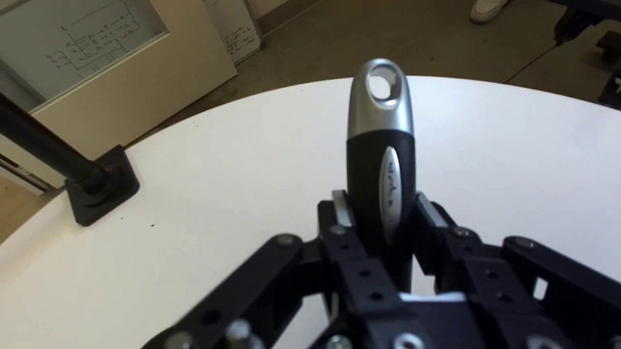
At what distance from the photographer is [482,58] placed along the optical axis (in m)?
1.399

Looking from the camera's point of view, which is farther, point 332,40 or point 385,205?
point 332,40

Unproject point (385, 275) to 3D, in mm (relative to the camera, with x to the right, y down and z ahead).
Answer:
(21, 28, 98)

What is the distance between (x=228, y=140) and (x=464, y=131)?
0.262 metres

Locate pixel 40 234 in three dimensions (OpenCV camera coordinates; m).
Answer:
(-0.316, 0.071, 0.419)

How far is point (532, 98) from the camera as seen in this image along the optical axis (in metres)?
0.355

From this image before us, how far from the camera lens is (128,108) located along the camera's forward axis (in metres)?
1.506

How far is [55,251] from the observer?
1.309 feet

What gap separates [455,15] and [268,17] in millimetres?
884

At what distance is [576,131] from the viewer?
12.68 inches

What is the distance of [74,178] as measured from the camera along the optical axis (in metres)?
0.378

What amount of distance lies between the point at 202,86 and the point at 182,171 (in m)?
1.298

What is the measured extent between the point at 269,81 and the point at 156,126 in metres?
0.553

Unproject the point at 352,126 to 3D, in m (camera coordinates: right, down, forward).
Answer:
(0.017, -0.019, 0.142)

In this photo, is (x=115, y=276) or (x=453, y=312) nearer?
(x=453, y=312)

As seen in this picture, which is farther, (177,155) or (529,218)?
(177,155)

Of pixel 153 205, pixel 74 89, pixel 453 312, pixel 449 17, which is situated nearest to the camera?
pixel 453 312

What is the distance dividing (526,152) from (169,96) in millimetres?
1514

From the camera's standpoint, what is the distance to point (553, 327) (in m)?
0.079

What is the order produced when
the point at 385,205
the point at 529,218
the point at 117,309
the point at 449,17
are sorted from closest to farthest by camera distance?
the point at 385,205, the point at 529,218, the point at 117,309, the point at 449,17

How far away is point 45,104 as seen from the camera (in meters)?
1.368

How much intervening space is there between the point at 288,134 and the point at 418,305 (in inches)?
13.00

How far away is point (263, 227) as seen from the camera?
348mm
